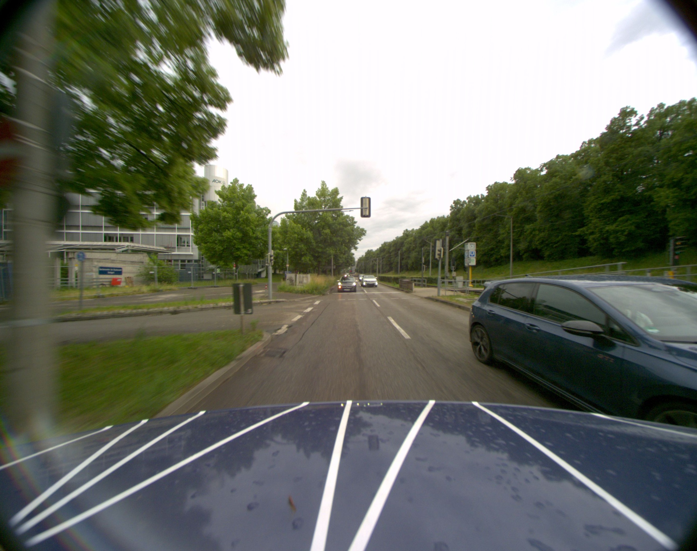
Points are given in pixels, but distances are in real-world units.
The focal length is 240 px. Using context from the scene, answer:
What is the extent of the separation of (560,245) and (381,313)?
38170 millimetres

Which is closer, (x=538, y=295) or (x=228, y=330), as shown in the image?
(x=538, y=295)

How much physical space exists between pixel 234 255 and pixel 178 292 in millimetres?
15448

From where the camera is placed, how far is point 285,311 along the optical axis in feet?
38.5

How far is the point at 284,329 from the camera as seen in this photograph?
7.79 m

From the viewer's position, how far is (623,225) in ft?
86.8

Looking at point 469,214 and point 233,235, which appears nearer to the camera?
point 233,235

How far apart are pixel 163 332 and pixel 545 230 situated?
46.6 meters

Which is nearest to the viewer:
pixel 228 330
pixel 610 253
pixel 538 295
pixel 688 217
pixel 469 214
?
pixel 538 295

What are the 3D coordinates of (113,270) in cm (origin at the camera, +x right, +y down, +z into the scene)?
(-2450, -76, 2539)

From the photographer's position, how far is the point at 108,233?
43421 millimetres

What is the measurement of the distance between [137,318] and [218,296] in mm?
6850

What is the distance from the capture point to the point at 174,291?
65.3ft

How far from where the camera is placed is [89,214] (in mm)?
42546

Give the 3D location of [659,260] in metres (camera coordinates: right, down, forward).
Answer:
(30.95, -1.79, 24.44)

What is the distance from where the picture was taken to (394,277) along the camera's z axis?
121 ft

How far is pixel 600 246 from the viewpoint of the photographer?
2917cm

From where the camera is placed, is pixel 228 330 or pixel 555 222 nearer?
pixel 228 330

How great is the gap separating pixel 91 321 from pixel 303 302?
9384 millimetres

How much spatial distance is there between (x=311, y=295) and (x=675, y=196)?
34268mm

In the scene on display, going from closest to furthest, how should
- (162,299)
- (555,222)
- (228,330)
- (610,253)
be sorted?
(228,330) → (162,299) → (610,253) → (555,222)

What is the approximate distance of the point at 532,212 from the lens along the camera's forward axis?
40.0 metres

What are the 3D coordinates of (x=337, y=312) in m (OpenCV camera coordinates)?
(-0.54, 1.54, 11.04)
